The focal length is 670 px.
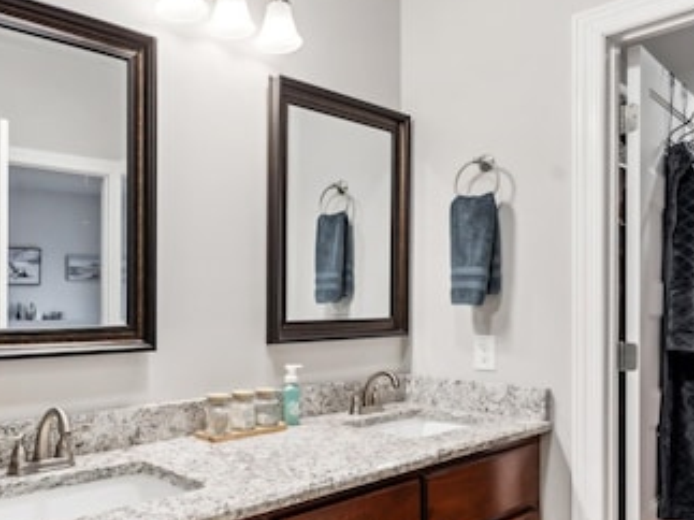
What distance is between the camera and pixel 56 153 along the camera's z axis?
162cm

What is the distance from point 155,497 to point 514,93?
1758 millimetres

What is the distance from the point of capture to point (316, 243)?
7.63 ft

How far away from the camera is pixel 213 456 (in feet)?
5.31

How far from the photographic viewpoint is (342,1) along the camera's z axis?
250 cm

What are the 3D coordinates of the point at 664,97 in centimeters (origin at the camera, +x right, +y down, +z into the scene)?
(108, -55, 259)

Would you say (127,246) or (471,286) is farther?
(471,286)

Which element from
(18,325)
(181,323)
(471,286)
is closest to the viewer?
(18,325)

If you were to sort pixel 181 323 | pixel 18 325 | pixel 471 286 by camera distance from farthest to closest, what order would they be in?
pixel 471 286
pixel 181 323
pixel 18 325

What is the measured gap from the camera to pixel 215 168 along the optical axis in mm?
2007

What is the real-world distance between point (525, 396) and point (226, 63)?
4.70ft

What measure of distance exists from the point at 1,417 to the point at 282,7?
145cm

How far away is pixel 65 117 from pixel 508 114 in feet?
4.84

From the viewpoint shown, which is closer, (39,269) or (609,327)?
(39,269)

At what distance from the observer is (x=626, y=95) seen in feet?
7.65

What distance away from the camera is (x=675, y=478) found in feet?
7.67

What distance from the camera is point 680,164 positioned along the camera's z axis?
2488mm

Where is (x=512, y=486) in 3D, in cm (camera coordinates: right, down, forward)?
(49, 70, 209)

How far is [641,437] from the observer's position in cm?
225

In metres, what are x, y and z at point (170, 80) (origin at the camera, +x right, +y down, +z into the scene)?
(-0.51, -0.51, 1.91)

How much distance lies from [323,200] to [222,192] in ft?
1.46

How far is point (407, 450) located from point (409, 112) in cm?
143
